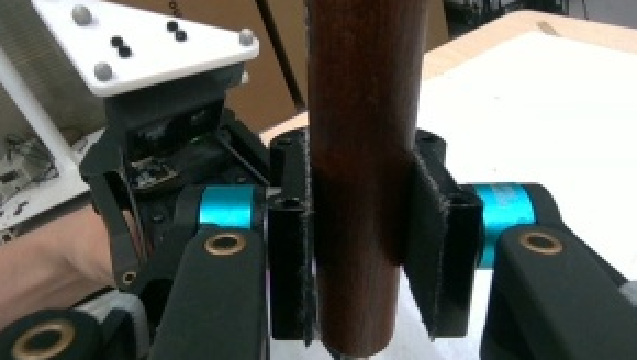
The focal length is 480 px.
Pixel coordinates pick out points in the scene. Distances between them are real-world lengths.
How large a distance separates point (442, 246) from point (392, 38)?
0.115 ft

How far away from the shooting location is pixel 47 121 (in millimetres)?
2109

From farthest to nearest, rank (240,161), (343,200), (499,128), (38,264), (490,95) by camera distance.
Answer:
(490,95)
(499,128)
(38,264)
(240,161)
(343,200)

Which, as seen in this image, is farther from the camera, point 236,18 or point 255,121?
point 255,121

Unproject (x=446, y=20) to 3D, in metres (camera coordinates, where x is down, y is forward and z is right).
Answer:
(-0.780, 2.304, 0.627)

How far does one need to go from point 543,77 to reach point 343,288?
47.5 cm

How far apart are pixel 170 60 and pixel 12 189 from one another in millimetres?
2551

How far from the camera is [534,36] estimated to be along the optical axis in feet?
1.911

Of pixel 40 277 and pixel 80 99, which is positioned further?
pixel 80 99

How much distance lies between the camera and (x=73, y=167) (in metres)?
2.260

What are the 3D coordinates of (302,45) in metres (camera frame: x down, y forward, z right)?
(-0.574, 1.992, -0.071)

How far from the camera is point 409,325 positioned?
312 millimetres

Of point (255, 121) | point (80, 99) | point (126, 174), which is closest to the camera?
point (126, 174)

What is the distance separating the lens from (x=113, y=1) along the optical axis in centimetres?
169.5

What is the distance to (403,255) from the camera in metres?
0.103

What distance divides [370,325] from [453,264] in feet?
0.122

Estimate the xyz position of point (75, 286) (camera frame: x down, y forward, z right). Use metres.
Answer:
(0.062, 0.277, -0.142)

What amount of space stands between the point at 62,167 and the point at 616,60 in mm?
2337

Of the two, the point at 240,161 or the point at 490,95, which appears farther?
the point at 490,95

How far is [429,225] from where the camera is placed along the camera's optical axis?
0.279 feet

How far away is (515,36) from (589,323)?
2.151 ft

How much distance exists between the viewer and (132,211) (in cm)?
19.7

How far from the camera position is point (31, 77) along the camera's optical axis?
8.048ft
